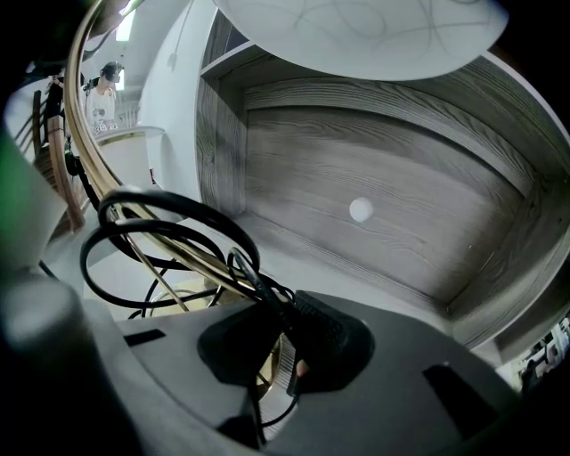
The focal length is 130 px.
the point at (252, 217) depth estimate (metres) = 0.373
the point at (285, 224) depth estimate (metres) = 0.346
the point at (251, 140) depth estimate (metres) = 0.296
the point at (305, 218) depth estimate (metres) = 0.308
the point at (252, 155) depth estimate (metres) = 0.315
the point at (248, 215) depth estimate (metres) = 0.381
